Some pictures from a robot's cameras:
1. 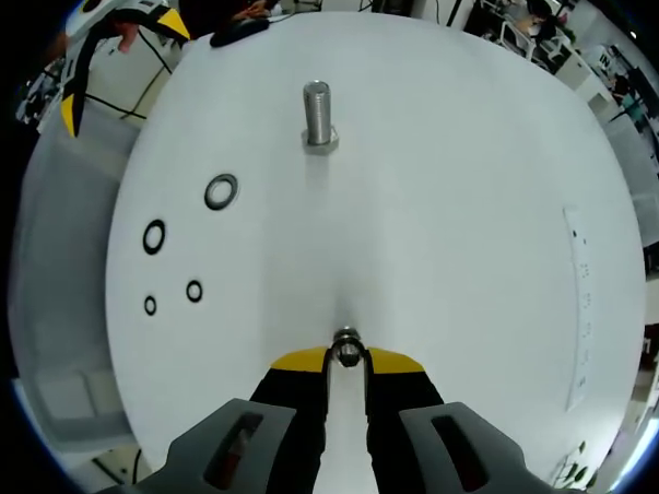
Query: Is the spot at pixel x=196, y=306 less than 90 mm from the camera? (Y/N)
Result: N
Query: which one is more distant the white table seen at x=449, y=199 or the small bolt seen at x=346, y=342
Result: white table
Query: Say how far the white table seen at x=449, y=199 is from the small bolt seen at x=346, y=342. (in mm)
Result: 148
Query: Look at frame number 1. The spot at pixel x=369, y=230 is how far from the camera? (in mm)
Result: 176
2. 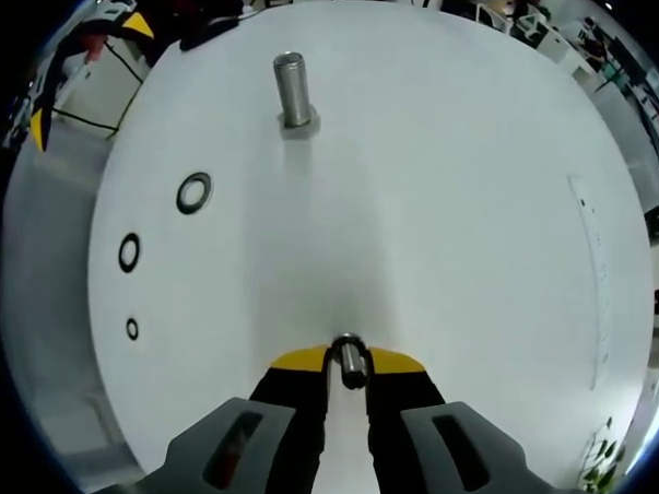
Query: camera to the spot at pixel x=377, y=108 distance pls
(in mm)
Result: 171
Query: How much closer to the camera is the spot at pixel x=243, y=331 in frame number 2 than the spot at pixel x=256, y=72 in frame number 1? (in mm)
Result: 92
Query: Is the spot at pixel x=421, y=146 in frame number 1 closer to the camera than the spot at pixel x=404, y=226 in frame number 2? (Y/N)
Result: N
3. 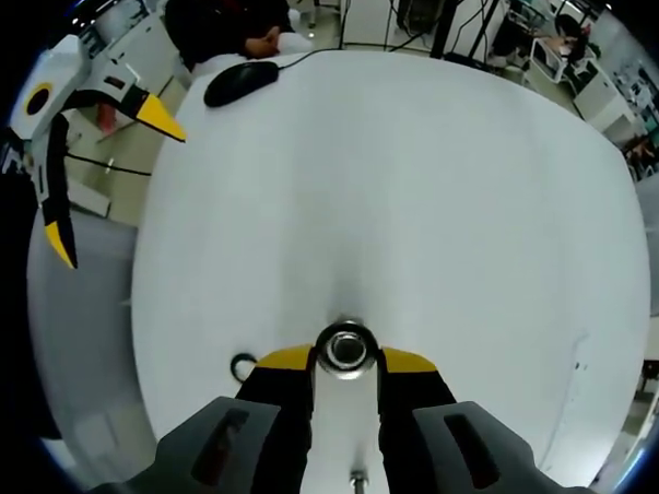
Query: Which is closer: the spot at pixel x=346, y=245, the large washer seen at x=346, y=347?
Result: large washer seen at x=346, y=347
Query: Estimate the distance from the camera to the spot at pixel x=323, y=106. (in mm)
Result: 233
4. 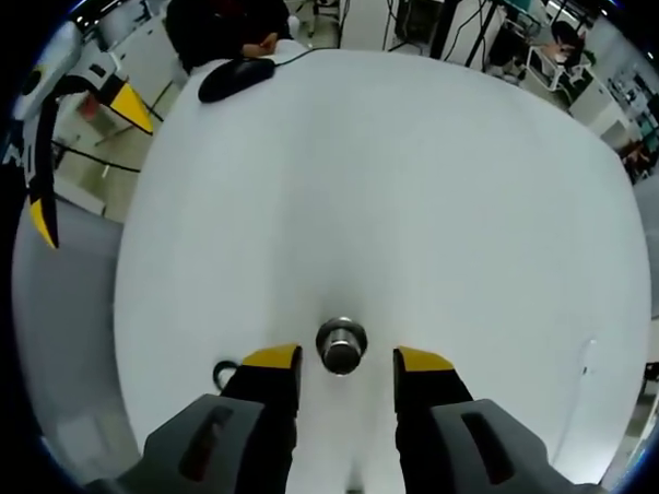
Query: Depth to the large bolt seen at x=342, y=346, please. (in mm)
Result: 97
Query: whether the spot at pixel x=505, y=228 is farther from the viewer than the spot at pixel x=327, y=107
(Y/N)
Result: N
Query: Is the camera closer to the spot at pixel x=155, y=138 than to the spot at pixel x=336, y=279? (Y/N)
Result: N
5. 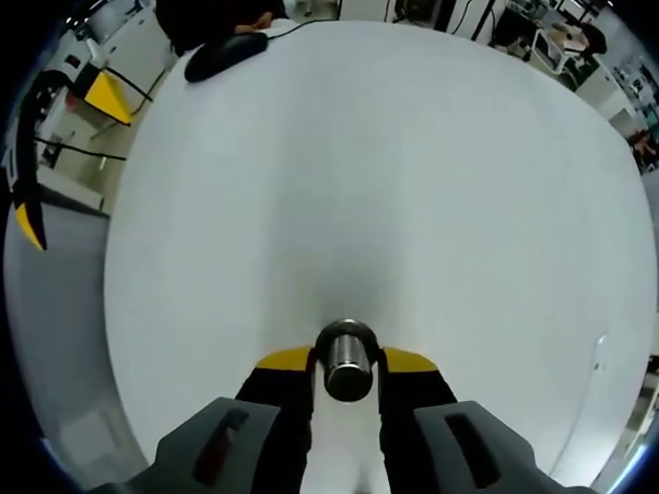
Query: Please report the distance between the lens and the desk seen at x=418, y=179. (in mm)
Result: 155
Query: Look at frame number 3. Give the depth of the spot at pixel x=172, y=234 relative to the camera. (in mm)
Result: 212
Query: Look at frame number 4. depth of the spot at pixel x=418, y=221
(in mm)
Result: 182
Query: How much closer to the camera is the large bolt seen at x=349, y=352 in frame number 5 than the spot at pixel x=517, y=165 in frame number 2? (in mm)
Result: 68
